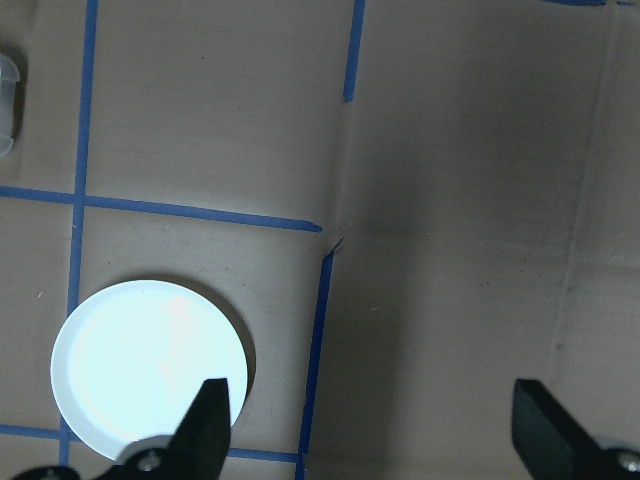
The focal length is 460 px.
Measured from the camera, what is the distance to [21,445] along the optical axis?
0.46 metres

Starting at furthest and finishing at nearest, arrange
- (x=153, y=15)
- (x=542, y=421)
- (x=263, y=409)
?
(x=263, y=409)
(x=153, y=15)
(x=542, y=421)

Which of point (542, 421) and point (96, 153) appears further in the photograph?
point (96, 153)

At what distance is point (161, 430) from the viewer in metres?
0.46

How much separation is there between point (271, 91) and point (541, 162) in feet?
0.86

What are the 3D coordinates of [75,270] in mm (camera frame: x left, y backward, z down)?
(237, -440, 29)

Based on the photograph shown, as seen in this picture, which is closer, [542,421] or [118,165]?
[542,421]

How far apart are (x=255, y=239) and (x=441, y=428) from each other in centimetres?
26.6

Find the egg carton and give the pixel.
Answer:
(6, 105)

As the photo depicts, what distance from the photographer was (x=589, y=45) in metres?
0.42

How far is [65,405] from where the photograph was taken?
0.44 metres

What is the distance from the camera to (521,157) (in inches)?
17.14

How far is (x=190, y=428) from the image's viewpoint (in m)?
0.11

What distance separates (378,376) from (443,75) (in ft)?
0.96

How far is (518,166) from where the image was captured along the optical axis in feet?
1.43

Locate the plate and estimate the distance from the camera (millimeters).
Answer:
[151, 370], 448 millimeters

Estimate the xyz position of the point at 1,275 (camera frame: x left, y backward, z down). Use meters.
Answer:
(0.308, -0.439, 0.033)

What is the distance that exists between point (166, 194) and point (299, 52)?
18.0 centimetres

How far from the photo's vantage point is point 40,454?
46.1 cm
